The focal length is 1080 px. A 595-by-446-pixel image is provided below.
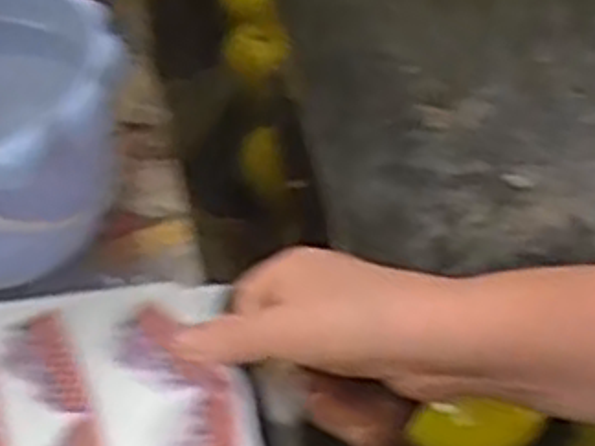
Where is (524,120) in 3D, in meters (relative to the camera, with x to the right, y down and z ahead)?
(0.154, -0.070, 0.742)

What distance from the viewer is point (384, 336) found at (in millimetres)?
461

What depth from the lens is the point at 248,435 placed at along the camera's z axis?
19.95 inches

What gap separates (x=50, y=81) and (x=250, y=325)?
0.188 m

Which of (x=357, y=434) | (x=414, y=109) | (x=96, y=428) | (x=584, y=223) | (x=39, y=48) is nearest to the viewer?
(x=357, y=434)

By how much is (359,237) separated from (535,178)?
0.404 ft

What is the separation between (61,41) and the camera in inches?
22.42

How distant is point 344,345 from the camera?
0.468 metres

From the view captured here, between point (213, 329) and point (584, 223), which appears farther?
point (584, 223)

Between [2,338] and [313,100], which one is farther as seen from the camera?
[313,100]

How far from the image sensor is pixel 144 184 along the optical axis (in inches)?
23.90

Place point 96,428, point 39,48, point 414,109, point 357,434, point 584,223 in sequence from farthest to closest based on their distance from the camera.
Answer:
point 414,109 → point 584,223 → point 39,48 → point 96,428 → point 357,434

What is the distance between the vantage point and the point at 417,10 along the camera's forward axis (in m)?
0.845

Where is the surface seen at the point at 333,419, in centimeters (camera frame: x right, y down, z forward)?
(1.5, 8.2, 46.2)

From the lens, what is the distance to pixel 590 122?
74.4 centimetres

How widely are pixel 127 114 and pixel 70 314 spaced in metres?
0.164

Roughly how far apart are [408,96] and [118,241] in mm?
262

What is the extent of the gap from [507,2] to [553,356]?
1.447 ft

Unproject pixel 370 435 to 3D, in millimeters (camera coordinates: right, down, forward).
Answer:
(30, 88, 456)

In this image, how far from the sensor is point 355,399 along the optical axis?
0.477 meters

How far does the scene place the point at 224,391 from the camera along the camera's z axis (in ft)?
1.683

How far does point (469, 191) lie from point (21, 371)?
0.317 meters

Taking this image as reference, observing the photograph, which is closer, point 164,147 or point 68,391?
point 68,391
